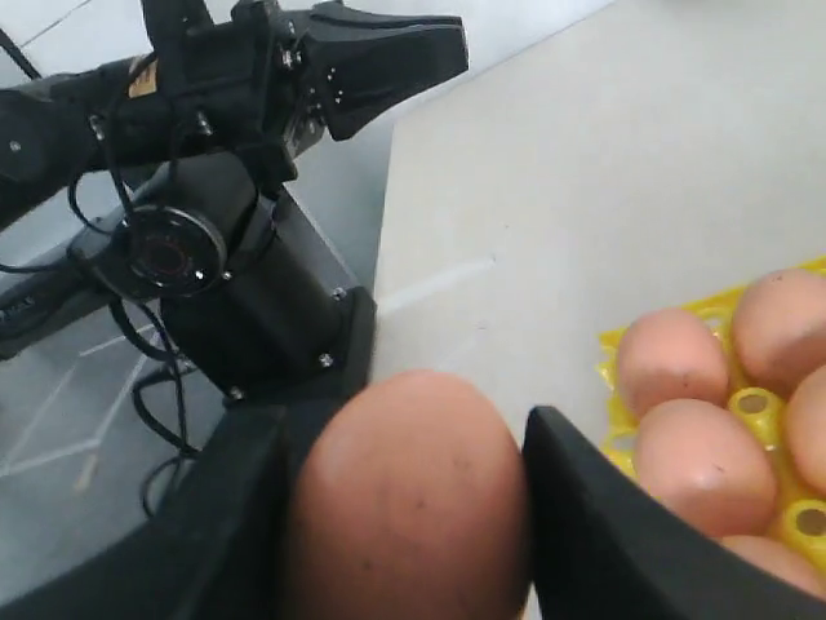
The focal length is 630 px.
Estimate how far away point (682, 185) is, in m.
0.430
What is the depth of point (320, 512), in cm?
9.0
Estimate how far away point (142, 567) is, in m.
0.070
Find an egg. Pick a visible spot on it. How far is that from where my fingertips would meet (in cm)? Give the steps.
Where the fingertips would meet: at (407, 452), depth ≈ 12.0 cm
Egg: at (408, 528), depth ≈ 8.4 cm
Ahead = object depth - fingertip depth = 8.4 - 12.0 = -3.6 cm
Right of the fingertips ≈ 0.0 cm
Down from the fingertips ≈ 0.1 cm
Straight-line distance = sqrt(ahead^2 + right^2 + down^2) = sqrt((-3.6)^2 + 0.0^2 + 0.1^2) = 3.6 cm
